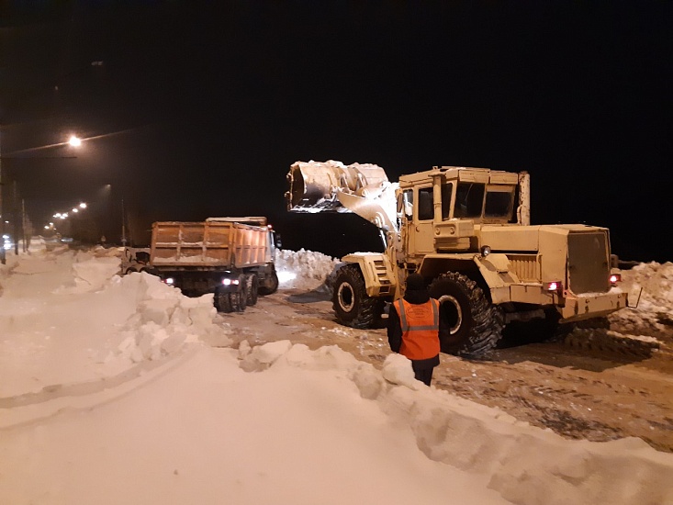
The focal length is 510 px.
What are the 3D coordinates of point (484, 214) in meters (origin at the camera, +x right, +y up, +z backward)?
(2.67, 0.69, -9.20)

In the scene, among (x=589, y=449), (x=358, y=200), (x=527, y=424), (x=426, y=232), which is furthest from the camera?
(x=358, y=200)

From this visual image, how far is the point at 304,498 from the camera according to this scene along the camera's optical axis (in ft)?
10.4

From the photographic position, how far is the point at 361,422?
389 cm

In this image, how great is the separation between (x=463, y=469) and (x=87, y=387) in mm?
3975

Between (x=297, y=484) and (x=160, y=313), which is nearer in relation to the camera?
(x=297, y=484)

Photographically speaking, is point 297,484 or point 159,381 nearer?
point 297,484

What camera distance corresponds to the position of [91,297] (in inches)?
388

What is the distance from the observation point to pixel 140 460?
3.59 meters

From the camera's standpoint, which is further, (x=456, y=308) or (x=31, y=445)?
(x=456, y=308)

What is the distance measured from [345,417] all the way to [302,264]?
1724 centimetres

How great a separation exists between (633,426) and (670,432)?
0.35m

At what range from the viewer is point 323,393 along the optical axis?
4270 millimetres

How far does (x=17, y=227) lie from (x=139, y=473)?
37465 millimetres

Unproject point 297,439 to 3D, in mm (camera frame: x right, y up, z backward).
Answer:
(-292, -1381, -3768)

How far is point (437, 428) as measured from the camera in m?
3.64

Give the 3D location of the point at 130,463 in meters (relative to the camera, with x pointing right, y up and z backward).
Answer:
(-1.44, -1.47, -3.56)

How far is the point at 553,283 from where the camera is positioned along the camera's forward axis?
7.44 metres

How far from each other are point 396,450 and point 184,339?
3637 millimetres

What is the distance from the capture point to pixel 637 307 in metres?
10.1

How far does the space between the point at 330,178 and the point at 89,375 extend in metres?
7.44

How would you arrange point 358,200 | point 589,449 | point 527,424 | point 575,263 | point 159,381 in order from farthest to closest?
point 358,200, point 575,263, point 159,381, point 527,424, point 589,449

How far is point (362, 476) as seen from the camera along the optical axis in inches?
133
